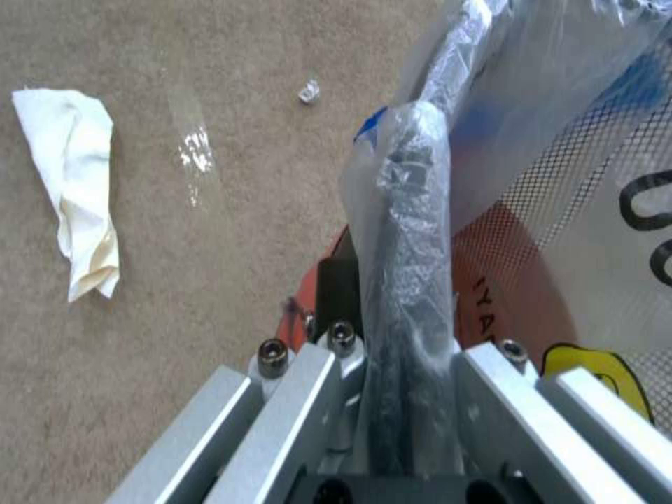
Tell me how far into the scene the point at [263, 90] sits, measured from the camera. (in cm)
53.8 centimeters
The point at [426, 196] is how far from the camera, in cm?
9.7 centimeters
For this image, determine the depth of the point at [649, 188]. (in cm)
16.4 centimeters
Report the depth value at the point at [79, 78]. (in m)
0.470 meters
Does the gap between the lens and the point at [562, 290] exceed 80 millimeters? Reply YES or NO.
YES
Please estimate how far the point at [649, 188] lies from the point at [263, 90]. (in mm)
487 millimeters
